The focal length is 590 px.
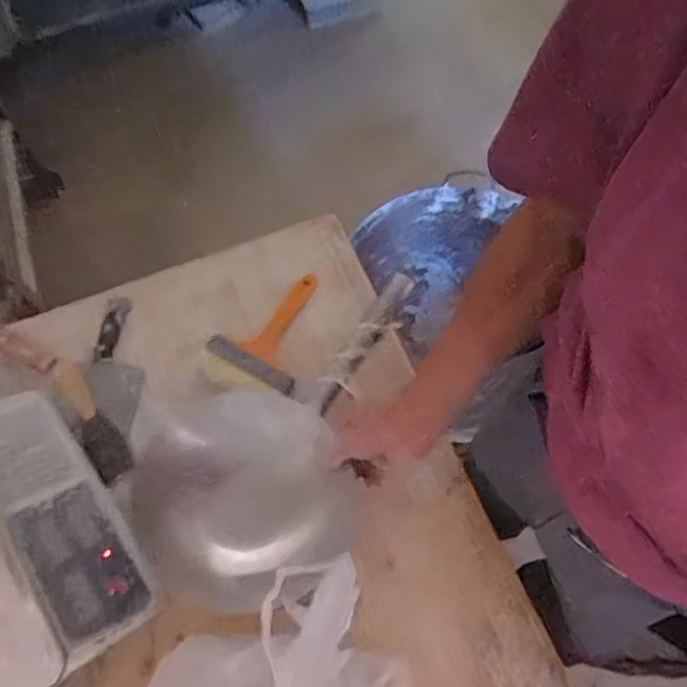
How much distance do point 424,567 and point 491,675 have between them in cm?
13.7

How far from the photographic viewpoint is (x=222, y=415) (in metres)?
0.675

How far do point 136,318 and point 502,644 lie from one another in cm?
62.3

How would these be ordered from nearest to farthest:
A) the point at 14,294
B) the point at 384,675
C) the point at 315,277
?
the point at 384,675 → the point at 315,277 → the point at 14,294

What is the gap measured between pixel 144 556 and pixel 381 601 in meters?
0.286

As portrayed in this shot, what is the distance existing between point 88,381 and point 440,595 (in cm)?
52.8

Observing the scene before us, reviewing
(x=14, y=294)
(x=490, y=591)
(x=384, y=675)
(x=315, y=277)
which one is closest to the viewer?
(x=384, y=675)

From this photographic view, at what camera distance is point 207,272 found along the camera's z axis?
837 mm

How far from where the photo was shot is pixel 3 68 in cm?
78.8

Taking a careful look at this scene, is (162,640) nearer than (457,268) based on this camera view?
Yes

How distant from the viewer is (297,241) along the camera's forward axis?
86.3 centimetres

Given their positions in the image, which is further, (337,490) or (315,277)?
(315,277)

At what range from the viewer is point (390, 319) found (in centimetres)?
72.6

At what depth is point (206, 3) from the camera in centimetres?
171.0

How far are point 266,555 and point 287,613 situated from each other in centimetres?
8.6

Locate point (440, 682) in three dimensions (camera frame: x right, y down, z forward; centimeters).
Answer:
(11.3, 39.3, 68.0)

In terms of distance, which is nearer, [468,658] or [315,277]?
[468,658]

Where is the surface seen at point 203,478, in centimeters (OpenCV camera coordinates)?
(-15.4, 14.8, 64.6)

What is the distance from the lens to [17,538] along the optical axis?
637 mm

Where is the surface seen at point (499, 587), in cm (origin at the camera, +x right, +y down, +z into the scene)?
(19.1, 29.9, 72.0)

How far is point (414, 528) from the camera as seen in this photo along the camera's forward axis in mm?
743

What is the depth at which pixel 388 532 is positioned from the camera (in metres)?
0.739

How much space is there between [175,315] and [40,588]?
36.9 centimetres
